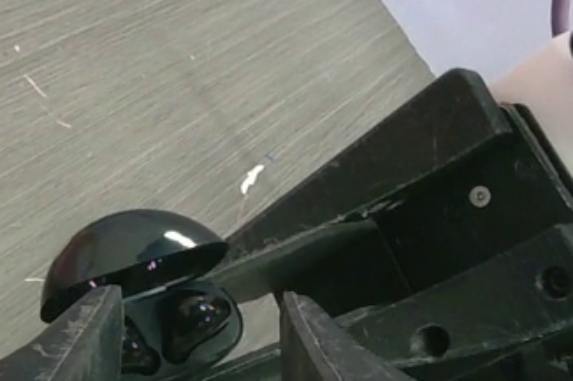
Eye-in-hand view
find the forward offset of the raised lid @ x=127, y=251 from the fingertips along the approach axis
Report lengths in cm. A rough figure will do.

Approximately 1 centimetre.

Does the raised lid @ x=127, y=251 sit on the left-hand side of the gripper in this picture? Write 1 for yes and 0 for no.

1

